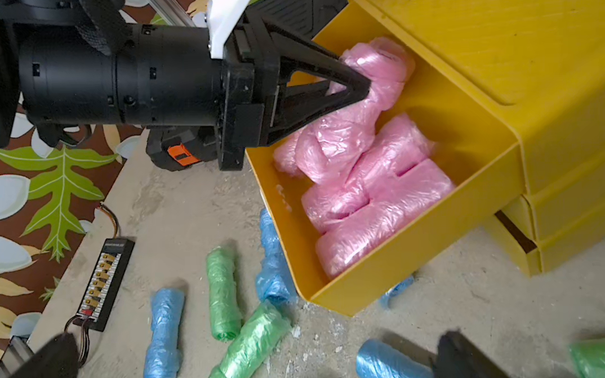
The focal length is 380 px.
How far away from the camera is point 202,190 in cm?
63.1

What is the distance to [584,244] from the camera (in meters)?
0.353

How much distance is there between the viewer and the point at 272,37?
0.215 metres

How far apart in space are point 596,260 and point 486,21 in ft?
0.773

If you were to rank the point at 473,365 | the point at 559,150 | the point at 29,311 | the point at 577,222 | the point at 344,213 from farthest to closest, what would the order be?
the point at 29,311, the point at 577,222, the point at 344,213, the point at 559,150, the point at 473,365

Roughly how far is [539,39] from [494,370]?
19.4 centimetres

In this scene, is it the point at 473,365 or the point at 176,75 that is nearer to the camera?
the point at 473,365

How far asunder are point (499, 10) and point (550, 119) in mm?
79

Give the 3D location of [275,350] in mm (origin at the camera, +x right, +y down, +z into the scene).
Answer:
(-35, 170, 461)

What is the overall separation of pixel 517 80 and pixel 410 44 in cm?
6.8

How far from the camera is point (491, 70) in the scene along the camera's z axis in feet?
0.736

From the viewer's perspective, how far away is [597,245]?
368mm

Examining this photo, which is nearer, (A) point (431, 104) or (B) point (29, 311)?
(A) point (431, 104)

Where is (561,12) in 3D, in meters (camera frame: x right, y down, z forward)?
(0.141, -0.092, 0.219)

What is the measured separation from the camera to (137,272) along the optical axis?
2.046ft

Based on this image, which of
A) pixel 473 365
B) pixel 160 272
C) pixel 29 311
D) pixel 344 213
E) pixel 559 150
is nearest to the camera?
pixel 473 365

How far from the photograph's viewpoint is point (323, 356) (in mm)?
434

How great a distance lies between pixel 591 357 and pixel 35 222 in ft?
2.713

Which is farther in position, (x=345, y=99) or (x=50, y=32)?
(x=345, y=99)

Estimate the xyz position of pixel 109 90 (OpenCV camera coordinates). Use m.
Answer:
(-0.103, -0.049, 0.186)

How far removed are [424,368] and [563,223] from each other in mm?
159

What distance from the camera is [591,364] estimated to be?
31.4cm

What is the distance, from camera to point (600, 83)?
19.8 cm
